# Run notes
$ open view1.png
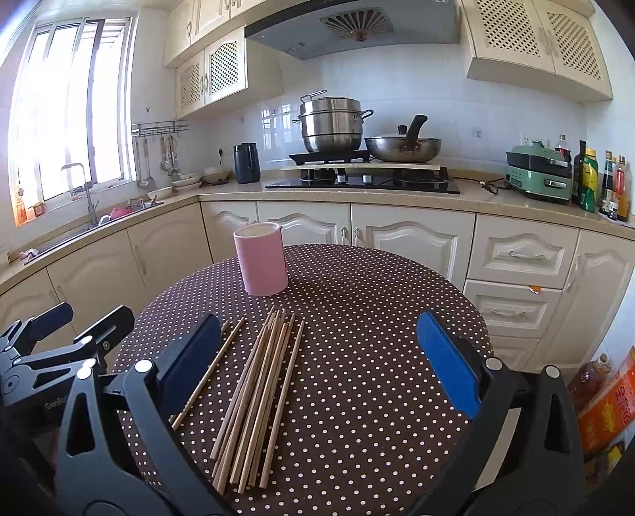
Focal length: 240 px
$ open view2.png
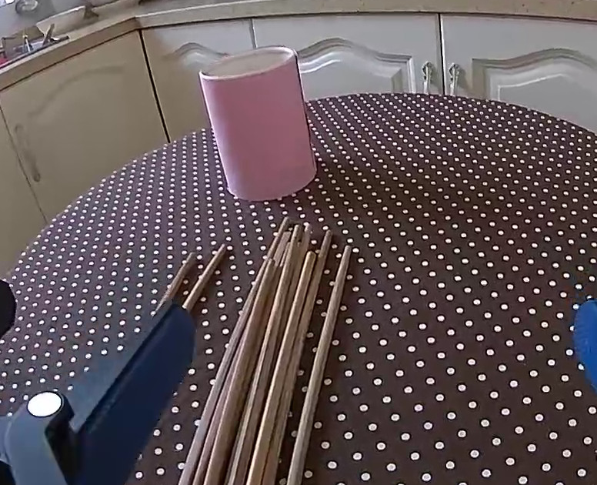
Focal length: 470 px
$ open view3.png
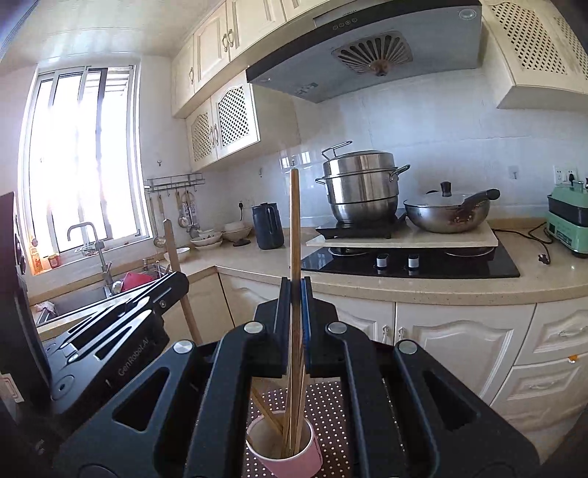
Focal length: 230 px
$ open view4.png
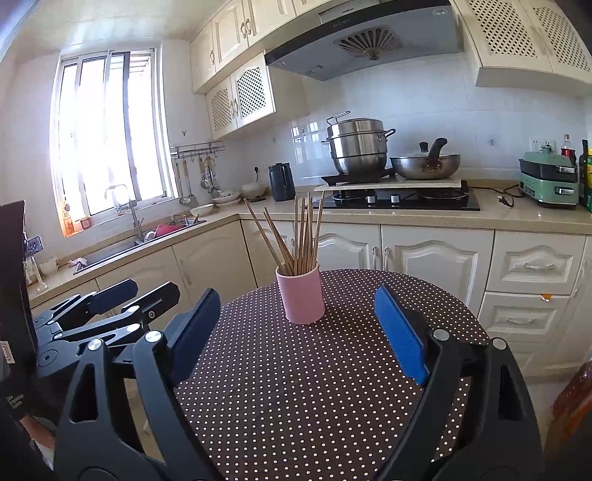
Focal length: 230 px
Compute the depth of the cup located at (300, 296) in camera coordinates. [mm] 401 mm
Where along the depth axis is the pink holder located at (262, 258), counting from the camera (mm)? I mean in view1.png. 387 mm
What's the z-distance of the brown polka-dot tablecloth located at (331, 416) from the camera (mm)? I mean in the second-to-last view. 282 mm
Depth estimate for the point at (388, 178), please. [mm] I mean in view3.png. 719 mm
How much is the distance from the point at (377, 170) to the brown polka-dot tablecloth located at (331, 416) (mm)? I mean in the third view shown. 691 mm
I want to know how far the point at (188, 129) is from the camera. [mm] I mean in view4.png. 1519 mm
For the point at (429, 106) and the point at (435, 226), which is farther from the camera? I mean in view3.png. The point at (429, 106)
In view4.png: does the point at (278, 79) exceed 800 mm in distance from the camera Yep
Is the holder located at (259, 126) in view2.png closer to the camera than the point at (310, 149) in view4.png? Yep
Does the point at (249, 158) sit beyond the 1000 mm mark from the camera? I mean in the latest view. Yep
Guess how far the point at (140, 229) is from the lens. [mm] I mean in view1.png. 867 mm
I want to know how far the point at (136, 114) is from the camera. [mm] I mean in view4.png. 1248 mm
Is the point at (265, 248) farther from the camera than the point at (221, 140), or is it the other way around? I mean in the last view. The point at (221, 140)
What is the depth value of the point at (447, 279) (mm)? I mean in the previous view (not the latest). 483 mm
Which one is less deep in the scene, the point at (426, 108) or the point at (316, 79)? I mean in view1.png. The point at (426, 108)
